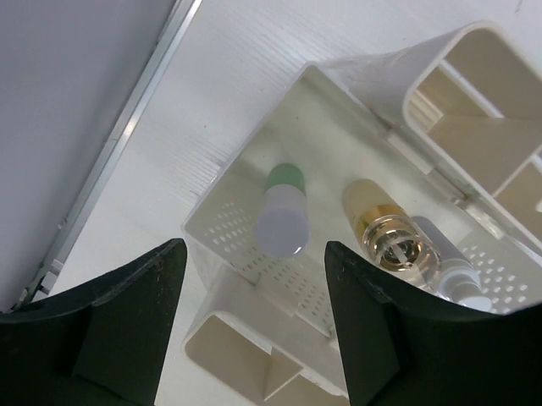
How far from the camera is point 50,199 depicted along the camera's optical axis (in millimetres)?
289

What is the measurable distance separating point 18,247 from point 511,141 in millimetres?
368

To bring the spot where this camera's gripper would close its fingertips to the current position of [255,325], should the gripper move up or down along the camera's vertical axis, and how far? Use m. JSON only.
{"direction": "down", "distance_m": 0.044}

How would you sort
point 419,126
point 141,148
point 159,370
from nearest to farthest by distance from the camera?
point 159,370 → point 419,126 → point 141,148

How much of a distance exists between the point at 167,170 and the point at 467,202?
0.226 m

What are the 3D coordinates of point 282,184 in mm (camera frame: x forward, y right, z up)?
(206, 9, 14)

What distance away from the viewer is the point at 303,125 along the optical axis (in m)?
0.263

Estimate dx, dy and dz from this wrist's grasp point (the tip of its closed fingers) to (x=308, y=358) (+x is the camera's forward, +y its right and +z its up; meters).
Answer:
(0.030, 0.028, -0.065)

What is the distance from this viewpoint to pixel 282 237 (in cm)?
17.1

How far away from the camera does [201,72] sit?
0.260 m

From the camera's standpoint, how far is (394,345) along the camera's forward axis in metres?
0.072

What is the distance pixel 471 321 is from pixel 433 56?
11.0 cm

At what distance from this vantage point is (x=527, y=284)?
0.207 metres

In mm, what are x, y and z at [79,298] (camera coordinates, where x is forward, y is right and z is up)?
(80, -46, -22)

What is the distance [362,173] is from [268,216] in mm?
134

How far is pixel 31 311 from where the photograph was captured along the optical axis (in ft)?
0.223

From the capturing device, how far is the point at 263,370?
20.4 cm

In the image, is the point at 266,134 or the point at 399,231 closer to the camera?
the point at 399,231

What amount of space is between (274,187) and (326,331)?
9.8 centimetres

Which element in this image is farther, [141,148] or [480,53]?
[141,148]

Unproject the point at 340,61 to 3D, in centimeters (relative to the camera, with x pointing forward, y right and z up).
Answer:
(25.0, 5.5, 11.2)

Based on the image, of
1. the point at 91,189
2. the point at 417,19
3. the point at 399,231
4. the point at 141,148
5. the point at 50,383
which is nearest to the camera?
the point at 50,383

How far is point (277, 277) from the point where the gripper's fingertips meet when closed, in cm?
8.4

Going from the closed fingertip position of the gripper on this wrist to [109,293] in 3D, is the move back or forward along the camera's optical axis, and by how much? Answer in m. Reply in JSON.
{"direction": "back", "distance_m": 0.065}

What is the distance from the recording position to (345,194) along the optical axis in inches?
10.78

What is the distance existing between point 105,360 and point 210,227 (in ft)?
0.464

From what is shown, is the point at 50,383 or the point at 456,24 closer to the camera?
the point at 50,383
